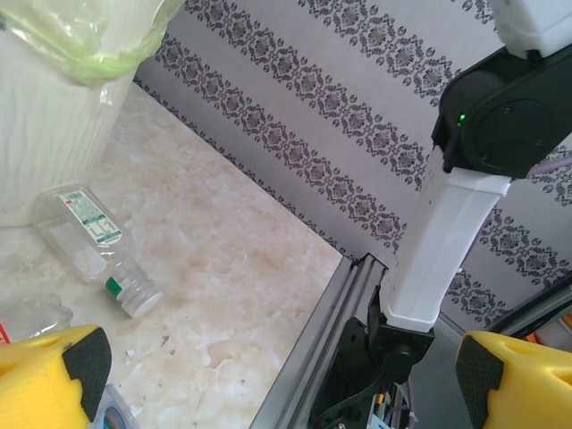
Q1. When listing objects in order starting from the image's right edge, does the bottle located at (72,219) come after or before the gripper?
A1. After.

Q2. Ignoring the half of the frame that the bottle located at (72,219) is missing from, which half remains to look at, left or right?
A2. Left.

